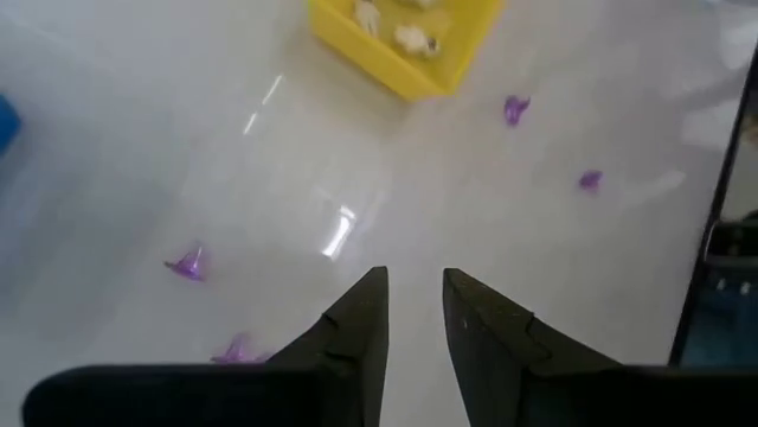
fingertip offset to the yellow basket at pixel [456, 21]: Right 4.7 centimetres, then up 9.7 centimetres, then forward 23.8 centimetres
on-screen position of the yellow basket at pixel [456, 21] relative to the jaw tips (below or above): Above
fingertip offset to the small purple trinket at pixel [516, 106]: Right 10.3 centimetres, then up 3.3 centimetres, then forward 24.0 centimetres
